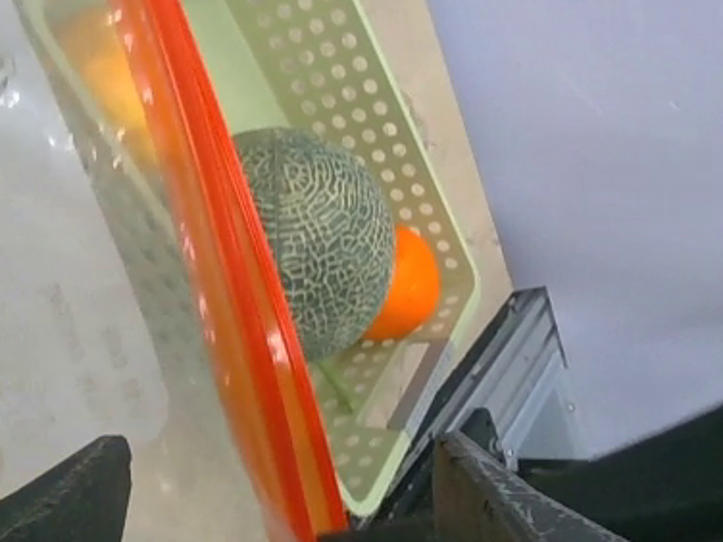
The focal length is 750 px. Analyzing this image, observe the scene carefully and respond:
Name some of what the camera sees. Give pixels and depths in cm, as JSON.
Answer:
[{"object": "strip", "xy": [200, 210], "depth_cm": 18.6}, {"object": "pale green basket", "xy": [350, 37], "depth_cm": 44.7}, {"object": "grey-green melon", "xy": [316, 216], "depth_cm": 33.0}]

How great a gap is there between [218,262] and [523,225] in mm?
639

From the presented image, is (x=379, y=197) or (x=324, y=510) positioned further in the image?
(x=379, y=197)

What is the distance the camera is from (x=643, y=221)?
28.78 inches

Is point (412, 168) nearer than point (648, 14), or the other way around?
point (412, 168)

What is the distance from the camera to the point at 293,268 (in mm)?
326

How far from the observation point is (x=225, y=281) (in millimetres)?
186

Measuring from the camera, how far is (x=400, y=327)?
0.480 m

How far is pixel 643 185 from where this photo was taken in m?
0.717

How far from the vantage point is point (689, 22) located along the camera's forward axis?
64.5 cm

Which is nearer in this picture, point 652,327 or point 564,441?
point 652,327

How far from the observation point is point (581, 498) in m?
0.161

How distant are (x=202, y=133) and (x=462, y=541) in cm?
11.7

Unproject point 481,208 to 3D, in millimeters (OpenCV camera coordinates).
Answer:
(116, -59, 739)

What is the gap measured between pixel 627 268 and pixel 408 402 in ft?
1.322

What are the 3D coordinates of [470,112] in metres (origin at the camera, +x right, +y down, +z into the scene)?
(0.107, -0.157, 0.765)

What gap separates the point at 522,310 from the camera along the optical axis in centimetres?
79.4
